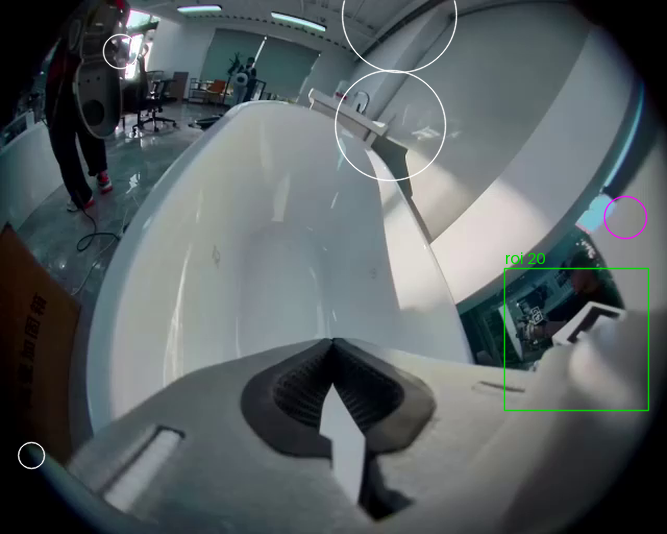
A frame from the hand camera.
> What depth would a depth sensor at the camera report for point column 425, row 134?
About 69.5 cm
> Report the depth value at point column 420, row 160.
About 72.3 cm
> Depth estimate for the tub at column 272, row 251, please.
About 71.1 cm
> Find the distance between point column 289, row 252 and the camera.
About 74.5 cm
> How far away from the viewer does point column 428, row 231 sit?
About 64.9 cm
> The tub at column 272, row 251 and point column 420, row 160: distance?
About 93.4 cm
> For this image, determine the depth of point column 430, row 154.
About 66.2 cm
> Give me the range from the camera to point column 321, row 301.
About 68.2 cm
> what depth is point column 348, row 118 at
About 74.5 cm
